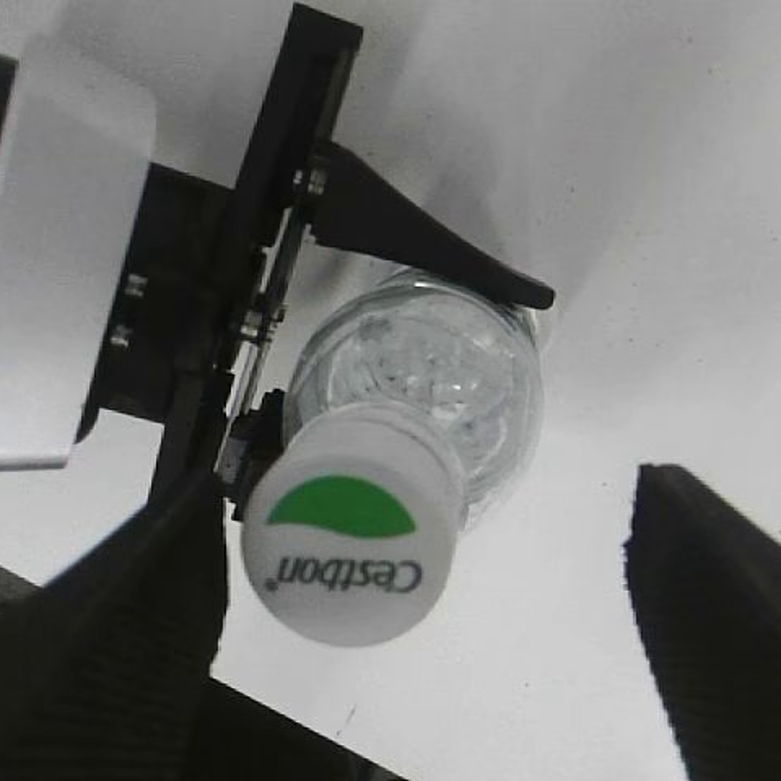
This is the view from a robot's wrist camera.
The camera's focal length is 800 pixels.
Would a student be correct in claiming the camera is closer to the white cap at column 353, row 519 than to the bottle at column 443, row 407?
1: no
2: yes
2

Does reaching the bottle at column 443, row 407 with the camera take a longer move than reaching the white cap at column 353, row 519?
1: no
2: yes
2

